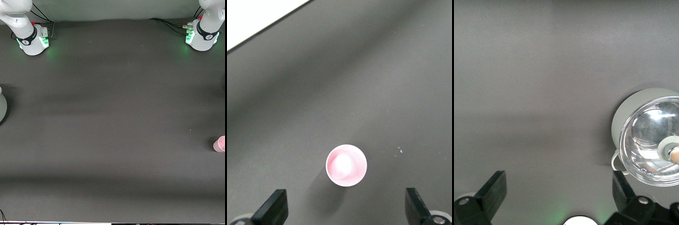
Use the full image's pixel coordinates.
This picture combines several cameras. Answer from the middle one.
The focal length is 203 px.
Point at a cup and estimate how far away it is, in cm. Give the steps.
Location: (346, 165)
Endpoints: (346, 144), (346, 186)
Size in the image = 186 − 144 = 42 px
Real size ≈ 7.6 cm
Distance = focal length × real size ÷ size in the image = 203 × 7.6 ÷ 42 = 36.7 cm
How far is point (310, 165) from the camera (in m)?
0.429
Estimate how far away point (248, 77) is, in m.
0.439
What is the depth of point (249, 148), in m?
0.404
